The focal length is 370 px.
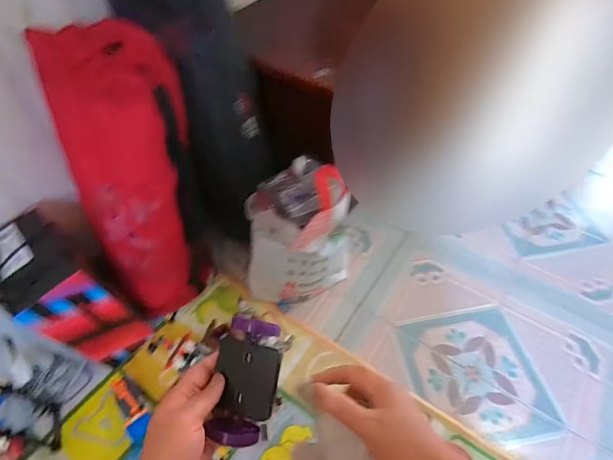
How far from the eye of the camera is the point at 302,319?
3.112 feet

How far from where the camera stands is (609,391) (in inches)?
33.16

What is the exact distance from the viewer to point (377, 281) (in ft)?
3.300

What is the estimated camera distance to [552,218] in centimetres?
116.8

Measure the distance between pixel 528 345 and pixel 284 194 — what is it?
0.691m

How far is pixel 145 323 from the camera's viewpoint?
34.96 inches

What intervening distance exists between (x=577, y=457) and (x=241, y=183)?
0.913m

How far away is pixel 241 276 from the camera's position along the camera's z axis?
1.026 metres

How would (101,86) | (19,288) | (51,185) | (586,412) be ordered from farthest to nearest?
(586,412)
(51,185)
(19,288)
(101,86)

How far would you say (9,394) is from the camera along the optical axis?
665mm

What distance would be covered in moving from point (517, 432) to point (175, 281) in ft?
2.616

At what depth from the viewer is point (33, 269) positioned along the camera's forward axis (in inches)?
25.14

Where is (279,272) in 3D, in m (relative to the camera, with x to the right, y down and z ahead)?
(-0.068, 0.103, 0.906)

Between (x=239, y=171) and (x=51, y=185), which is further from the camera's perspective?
(x=239, y=171)

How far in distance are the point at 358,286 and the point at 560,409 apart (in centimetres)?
51.0

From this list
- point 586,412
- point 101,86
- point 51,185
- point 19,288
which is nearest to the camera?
point 101,86

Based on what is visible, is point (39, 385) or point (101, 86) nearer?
point (101, 86)

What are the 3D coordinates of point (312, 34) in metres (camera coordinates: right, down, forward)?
(0.018, -0.700, 1.331)

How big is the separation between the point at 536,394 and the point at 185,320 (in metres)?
0.826

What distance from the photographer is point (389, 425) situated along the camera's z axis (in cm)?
32.5

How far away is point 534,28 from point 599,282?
181.1cm

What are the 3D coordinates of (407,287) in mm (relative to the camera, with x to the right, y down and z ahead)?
(277, 158, 1031)

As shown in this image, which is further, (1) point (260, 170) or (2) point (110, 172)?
(1) point (260, 170)
